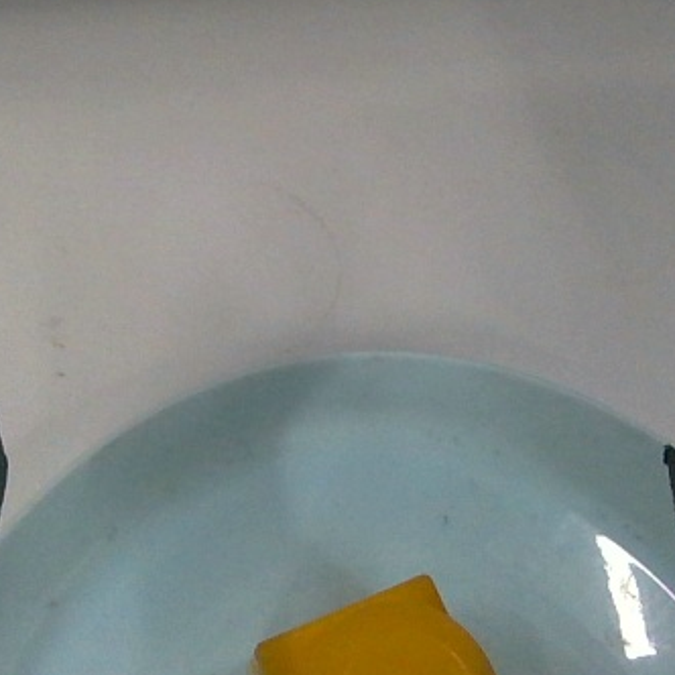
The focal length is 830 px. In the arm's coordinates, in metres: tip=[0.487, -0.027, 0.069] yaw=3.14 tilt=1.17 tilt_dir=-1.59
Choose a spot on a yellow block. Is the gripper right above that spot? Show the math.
Yellow block: at (383, 667)
Going straight down, the gripper lands at: (308, 616)
Offset right in the picture ≈ 0.006 m
Offset up in the picture ≈ -0.019 m
Picture right, in the arm's axes = (cos(yaw), sin(yaw)) = (cos(3.14), sin(3.14)) = (-1.000, 0.002)
Picture up, in the arm's axes = (-sin(yaw), cos(yaw)) = (-0.002, -1.000)
Move = offset right × picture right + offset up × picture up = 0.006 × (-1.000, 0.002) + (-0.019) × (-0.002, -1.000) = (-0.006, 0.019) m
Target = tip + move = (0.487, -0.027) + (-0.006, 0.019) = (0.481, -0.008) m
Distance to move = √((-0.006)² + 0.019²) = 0.01992 m
Lined up (within 0.02 m)? 0.01992 < 0.02, so yes
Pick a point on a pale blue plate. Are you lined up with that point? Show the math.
Pale blue plate: at (297, 488)
Going straight down, the gripper lands at: (308, 616)
Offset right in the picture ≈ -0.001 m
Offset up in the picture ≈ 0.025 m
Picture right, in the arm's axes = (cos(yaw), sin(yaw)) = (cos(3.14), sin(3.14)) = (-1.000, 0.002)
Picture up, in the arm's axes = (-sin(yaw), cos(yaw)) = (-0.002, -1.000)
Move = offset right × picture right + offset up × picture up = -0.001 × (-1.000, 0.002) + 0.025 × (-0.002, -1.000) = (0.001, -0.025) m
Target = tip + move = (0.487, -0.027) + (0.001, -0.025) = (0.488, -0.052) m
Distance to move = √(0.001² + (-0.025)²) = 0.025 m
Lined up (within 0.02 m)? 0.025 ≥ 0.02, so no
